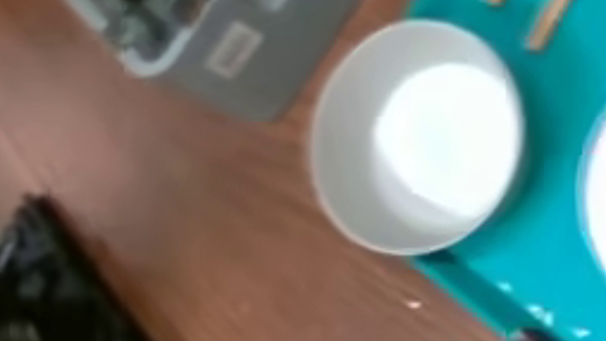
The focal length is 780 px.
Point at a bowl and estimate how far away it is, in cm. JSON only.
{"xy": [416, 137], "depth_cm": 43.7}
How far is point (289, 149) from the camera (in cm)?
50.1
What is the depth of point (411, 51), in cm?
42.3
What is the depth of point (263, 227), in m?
0.500
